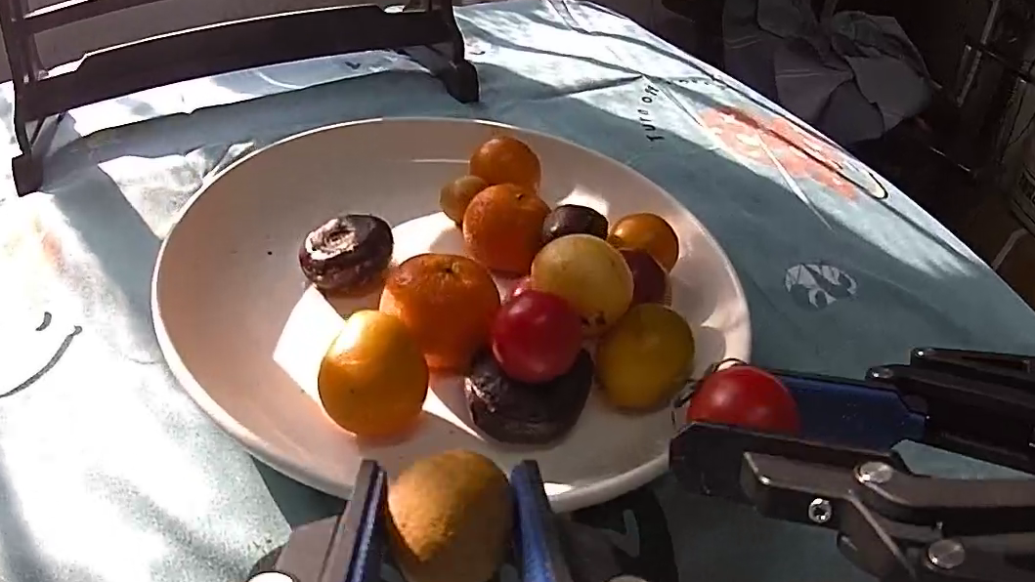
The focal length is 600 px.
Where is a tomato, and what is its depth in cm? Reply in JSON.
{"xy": [535, 336], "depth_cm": 19.1}
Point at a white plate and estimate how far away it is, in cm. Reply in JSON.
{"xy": [247, 336], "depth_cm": 23.9}
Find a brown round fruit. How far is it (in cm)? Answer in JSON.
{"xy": [448, 508], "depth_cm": 10.6}
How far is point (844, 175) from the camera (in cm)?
40.5
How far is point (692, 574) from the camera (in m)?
0.184
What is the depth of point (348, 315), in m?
0.256
